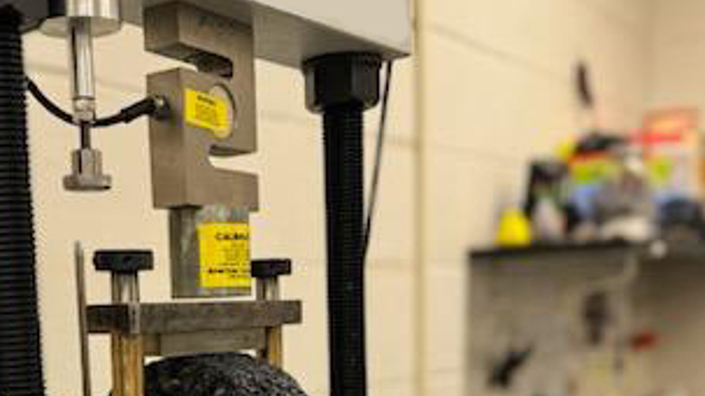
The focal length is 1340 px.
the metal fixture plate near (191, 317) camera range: 85.4 centimetres.
